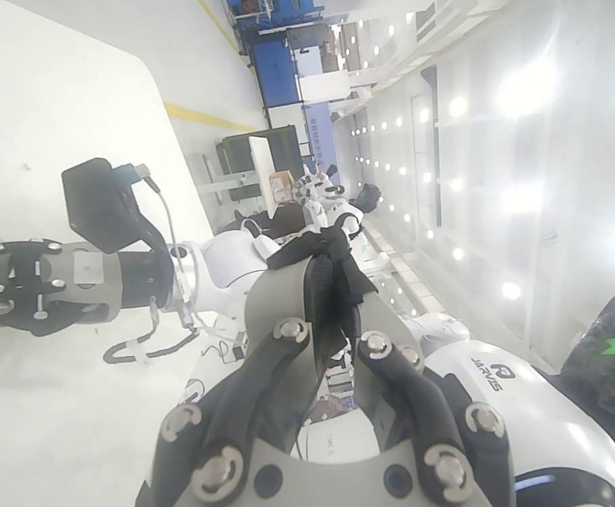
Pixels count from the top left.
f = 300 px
Operator: How far away does the point at (511, 315) sit from the point where this was shot?
Robot: 4.73 m
Operator: Between the point at (218, 176) and the point at (143, 267), how far is it?
Robot: 2.86 m
Operator: Based on this photo, what's the distance between the point at (415, 100) and the point at (564, 175)?
Robot: 3.47 m
Operator: Give the depth of the point at (143, 267) relative to the camera.
Robot: 0.30 m
Operator: How far does the point at (218, 176) lie from the point of view of this shot?
Robot: 2.98 m
Operator: Find the distance between the point at (533, 299) and the camera.
Robot: 4.32 m
Operator: How much depth separates the point at (564, 175) from the point at (415, 100)?
Robot: 2.48 m
